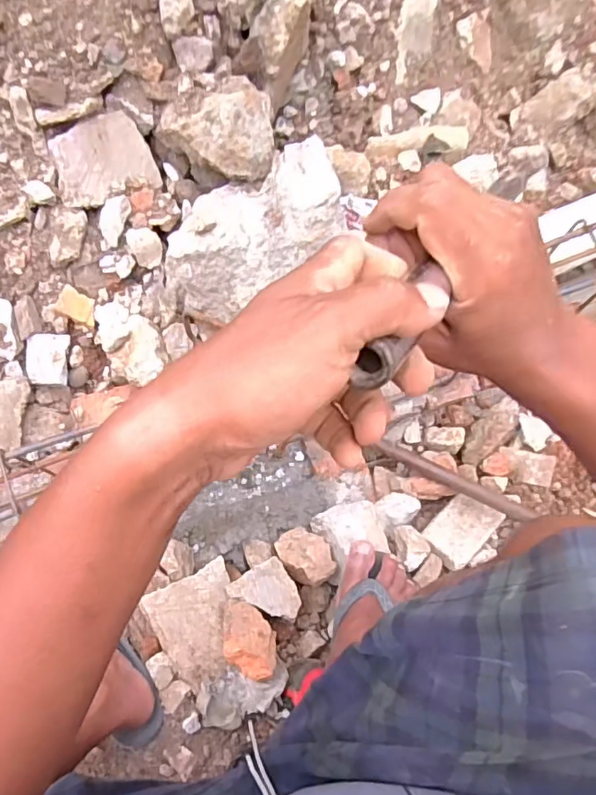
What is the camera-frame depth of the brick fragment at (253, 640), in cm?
67.3
